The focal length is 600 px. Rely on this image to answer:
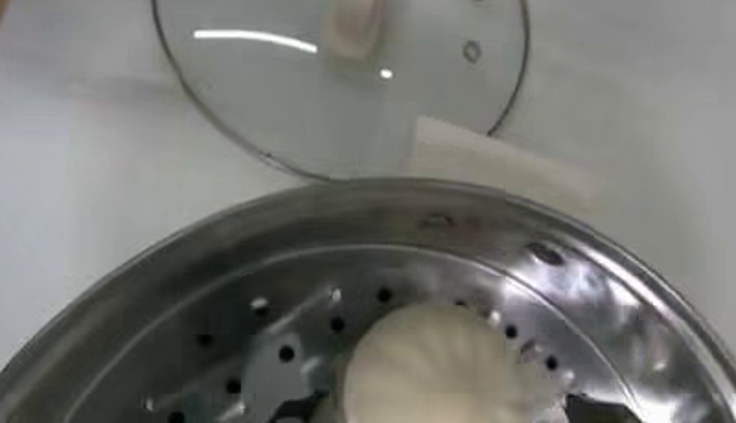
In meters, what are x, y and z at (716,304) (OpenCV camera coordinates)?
(0.284, 0.075, 0.459)

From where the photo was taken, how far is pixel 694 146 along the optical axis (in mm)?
497

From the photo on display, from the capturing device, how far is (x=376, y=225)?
0.247 m

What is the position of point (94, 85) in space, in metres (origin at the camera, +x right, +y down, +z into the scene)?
(-0.180, -0.082, 0.427)

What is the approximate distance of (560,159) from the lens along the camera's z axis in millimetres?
470

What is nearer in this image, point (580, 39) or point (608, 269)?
point (608, 269)

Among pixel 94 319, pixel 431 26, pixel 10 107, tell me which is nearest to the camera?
pixel 94 319

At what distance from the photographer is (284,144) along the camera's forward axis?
0.434 metres

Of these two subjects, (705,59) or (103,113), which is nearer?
(103,113)

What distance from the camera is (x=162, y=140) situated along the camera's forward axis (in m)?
0.423

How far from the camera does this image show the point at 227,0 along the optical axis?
458 mm

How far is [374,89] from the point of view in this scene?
0.455 m

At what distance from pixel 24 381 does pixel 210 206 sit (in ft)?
0.722

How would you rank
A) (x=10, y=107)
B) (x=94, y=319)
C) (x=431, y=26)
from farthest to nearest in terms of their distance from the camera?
(x=431, y=26) → (x=10, y=107) → (x=94, y=319)

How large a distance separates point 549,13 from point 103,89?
0.346 m

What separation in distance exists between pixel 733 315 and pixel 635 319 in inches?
11.44

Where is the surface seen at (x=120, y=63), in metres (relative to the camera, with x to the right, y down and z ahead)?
(-0.166, -0.099, 0.434)

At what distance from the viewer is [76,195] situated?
0.404m

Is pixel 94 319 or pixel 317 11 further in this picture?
pixel 317 11

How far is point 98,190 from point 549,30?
1.190ft

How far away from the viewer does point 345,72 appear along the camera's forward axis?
0.454 m

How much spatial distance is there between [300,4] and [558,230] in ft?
0.990

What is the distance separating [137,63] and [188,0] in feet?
0.196
